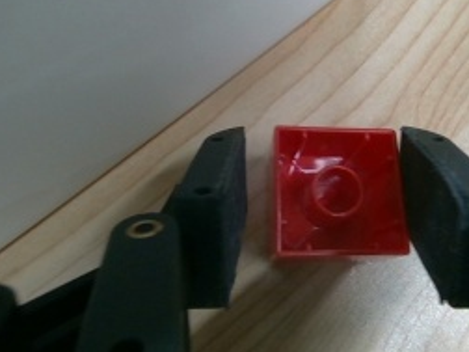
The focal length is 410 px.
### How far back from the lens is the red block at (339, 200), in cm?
8.8 centimetres.

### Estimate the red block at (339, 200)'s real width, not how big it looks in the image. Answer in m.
0.029 metres.

